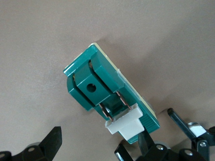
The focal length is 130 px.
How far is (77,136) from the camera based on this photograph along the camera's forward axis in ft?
0.632

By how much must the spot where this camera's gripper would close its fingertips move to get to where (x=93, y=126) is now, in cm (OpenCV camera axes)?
(-1.1, 0.5, 2.0)

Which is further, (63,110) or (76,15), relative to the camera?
(63,110)

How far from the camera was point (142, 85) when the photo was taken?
0.159 m

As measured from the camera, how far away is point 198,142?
14.3cm

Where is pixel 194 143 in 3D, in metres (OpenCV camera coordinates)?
(0.099, 0.071, 0.146)

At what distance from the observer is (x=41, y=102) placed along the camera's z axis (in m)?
0.177

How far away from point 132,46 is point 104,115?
80 millimetres

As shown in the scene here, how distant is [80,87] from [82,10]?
0.082 meters

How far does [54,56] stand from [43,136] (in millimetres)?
129

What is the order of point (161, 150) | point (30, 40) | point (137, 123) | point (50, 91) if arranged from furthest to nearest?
point (50, 91) > point (30, 40) > point (137, 123) > point (161, 150)

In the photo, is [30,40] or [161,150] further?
[30,40]

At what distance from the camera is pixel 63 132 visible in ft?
0.632

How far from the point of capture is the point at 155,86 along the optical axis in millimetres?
159

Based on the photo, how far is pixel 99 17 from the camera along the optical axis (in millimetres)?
137

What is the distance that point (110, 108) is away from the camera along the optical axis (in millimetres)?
132

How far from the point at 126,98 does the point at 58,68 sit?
0.296ft

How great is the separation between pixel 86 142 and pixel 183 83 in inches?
6.21

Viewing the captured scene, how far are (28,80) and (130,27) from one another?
0.464ft

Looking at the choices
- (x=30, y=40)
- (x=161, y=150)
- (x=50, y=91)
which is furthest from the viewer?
(x=50, y=91)

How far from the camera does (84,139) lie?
0.194 m

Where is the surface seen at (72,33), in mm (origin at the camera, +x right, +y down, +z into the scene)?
(-40, -53, 144)

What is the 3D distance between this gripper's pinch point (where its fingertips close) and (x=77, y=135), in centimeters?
4.9

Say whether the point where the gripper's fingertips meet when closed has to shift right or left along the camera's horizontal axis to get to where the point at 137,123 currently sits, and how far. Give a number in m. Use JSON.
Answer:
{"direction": "right", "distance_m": 0.039}

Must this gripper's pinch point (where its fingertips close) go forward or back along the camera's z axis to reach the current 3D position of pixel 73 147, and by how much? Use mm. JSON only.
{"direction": "forward", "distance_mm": 38}

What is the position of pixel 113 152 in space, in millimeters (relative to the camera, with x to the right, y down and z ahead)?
(8, 111, 200)

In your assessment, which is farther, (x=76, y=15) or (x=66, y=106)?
(x=66, y=106)
